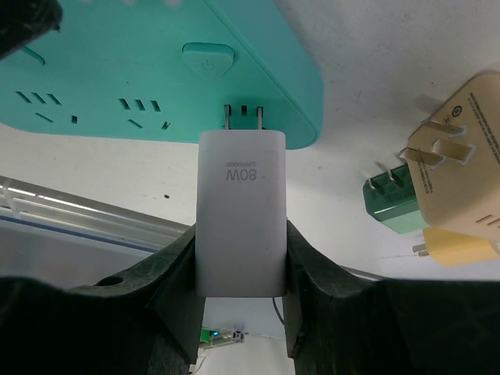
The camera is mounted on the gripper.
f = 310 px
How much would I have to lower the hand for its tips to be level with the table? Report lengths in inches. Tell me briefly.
The tool tip's height over the table is 2.3 inches.
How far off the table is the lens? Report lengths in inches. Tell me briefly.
The lens's height over the table is 5.0 inches.
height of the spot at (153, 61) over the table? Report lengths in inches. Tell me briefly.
Relative to the table, the height of the spot at (153, 61) is 1.6 inches.
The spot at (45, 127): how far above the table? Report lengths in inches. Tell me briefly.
Measured up from the table, the spot at (45, 127) is at 1.1 inches.
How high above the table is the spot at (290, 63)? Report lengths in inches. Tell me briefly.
The spot at (290, 63) is 1.0 inches above the table.
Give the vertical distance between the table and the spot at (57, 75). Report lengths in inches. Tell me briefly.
Relative to the table, the height of the spot at (57, 75) is 1.5 inches.
